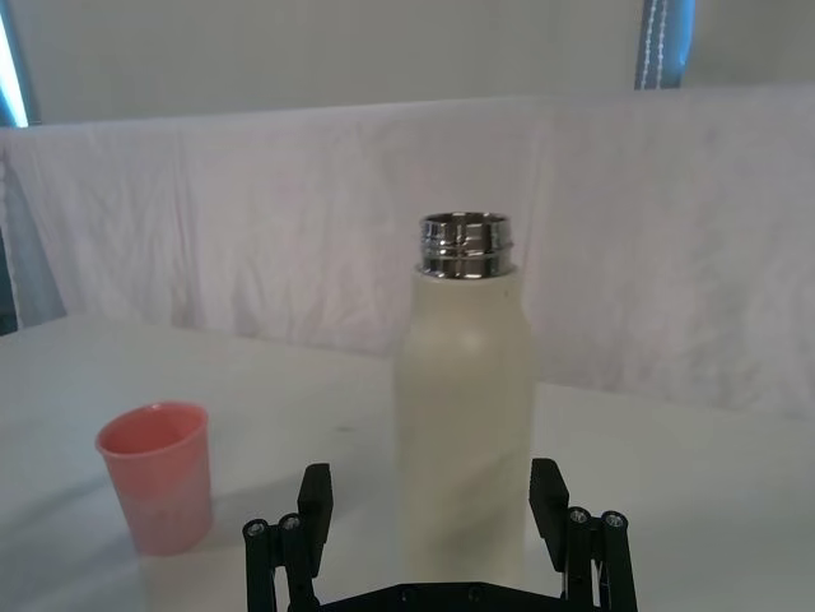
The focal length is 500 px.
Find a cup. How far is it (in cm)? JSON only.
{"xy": [159, 476], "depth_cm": 30.8}
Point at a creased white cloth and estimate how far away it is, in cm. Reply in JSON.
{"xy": [256, 216], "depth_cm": 72.4}
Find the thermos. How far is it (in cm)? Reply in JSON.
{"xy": [462, 415], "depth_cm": 20.7}
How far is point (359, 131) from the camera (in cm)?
62.8
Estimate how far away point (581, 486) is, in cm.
38.8
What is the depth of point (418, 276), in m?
0.21
